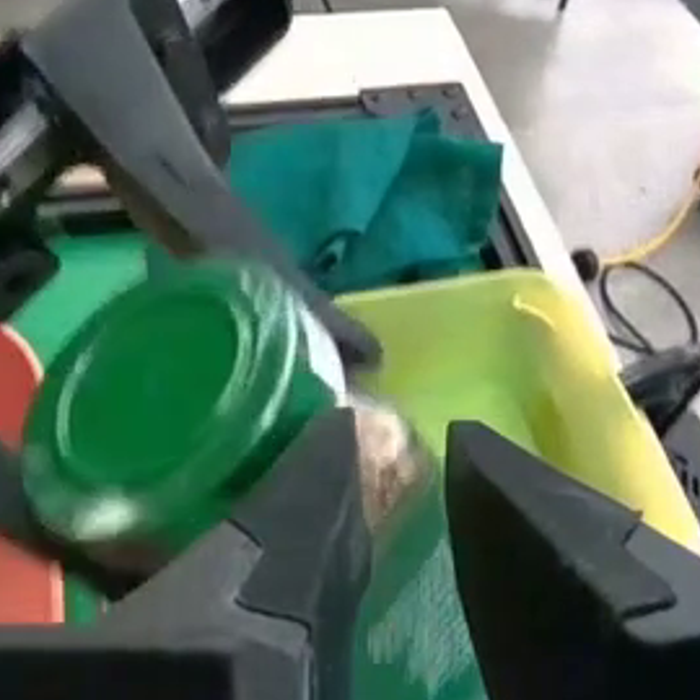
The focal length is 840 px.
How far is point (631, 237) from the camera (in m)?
1.697
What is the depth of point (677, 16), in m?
2.234
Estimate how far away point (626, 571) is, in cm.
6.5
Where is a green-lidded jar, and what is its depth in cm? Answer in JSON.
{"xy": [195, 374], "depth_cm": 11.0}
